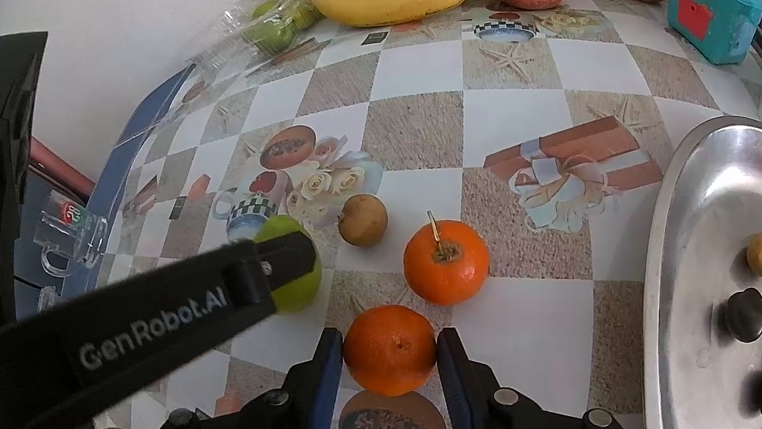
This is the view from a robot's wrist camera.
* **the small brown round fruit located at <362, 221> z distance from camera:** 0.15 m.
